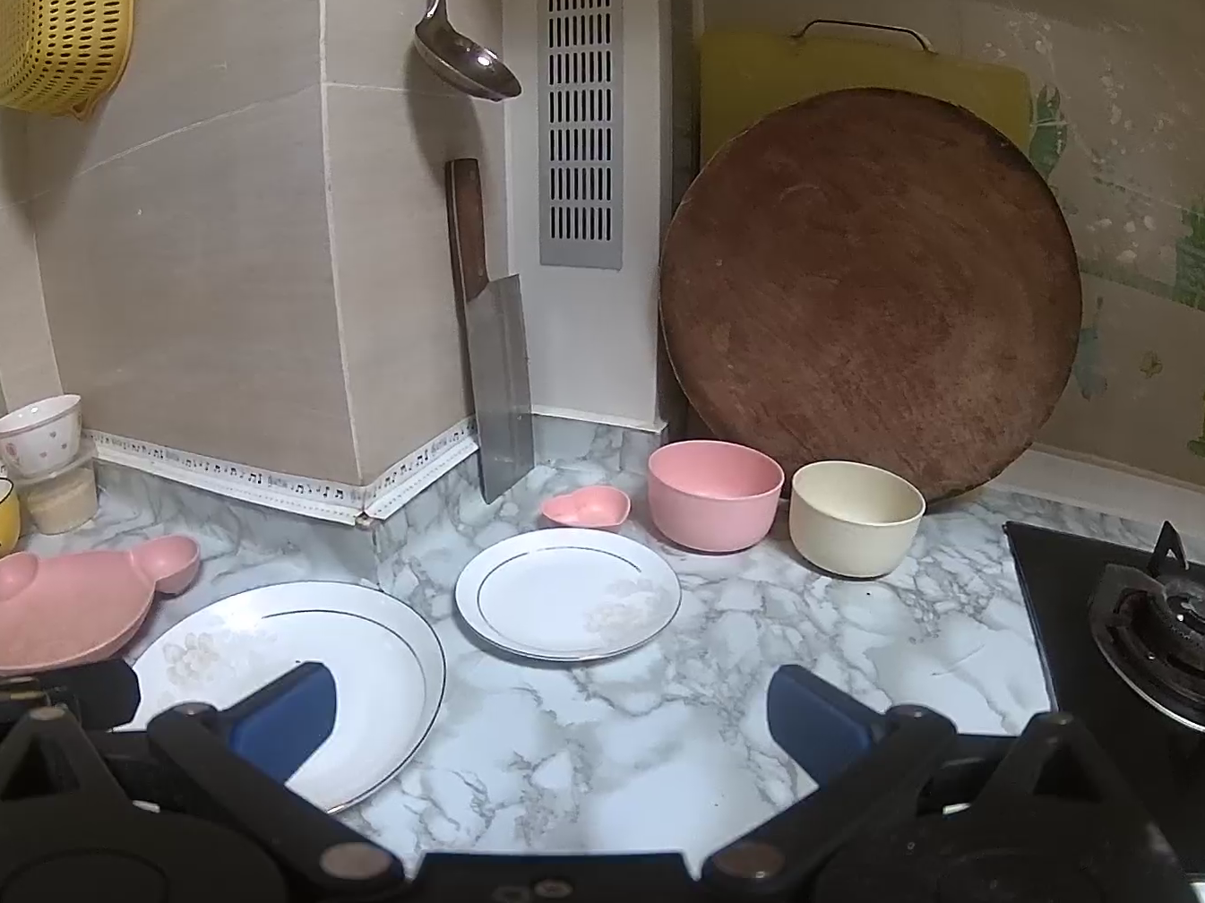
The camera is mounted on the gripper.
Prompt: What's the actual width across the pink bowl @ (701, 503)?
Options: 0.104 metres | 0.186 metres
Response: 0.104 metres

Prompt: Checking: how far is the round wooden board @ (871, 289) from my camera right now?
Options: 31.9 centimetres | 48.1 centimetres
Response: 48.1 centimetres

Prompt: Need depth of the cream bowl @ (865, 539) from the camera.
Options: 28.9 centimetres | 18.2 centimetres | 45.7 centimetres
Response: 45.7 centimetres

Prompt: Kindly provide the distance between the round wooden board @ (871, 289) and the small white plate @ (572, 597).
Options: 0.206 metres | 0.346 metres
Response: 0.346 metres

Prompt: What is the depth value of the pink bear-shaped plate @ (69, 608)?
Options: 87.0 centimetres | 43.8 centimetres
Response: 43.8 centimetres

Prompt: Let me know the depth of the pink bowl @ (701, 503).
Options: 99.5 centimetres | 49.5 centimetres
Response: 49.5 centimetres

